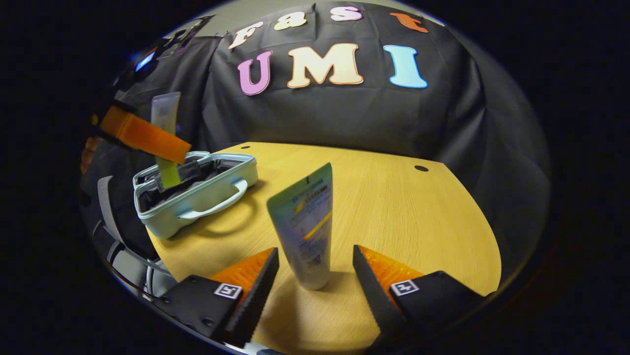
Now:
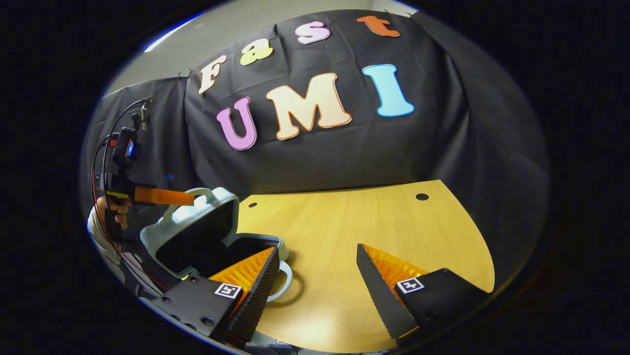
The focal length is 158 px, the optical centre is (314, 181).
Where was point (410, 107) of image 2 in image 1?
[424, 83]
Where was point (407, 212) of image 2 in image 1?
[402, 175]
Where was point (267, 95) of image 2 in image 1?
[290, 52]
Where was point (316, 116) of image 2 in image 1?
[329, 73]
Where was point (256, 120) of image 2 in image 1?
[272, 70]
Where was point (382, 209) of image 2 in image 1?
[374, 166]
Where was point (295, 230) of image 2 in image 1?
[274, 166]
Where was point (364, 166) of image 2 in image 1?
[367, 127]
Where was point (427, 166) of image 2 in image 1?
[433, 146]
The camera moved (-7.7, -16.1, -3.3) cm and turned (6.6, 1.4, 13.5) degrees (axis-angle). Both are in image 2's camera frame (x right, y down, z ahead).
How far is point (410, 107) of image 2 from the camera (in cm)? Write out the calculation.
Same point in image 1: (424, 83)
Lens distortion: too large to triangulate
Depth by eye ≈ 54.8 cm
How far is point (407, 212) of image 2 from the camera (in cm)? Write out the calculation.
Same point in image 1: (402, 175)
Lens distortion: too large to triangulate
Depth by eye ≈ 49.1 cm
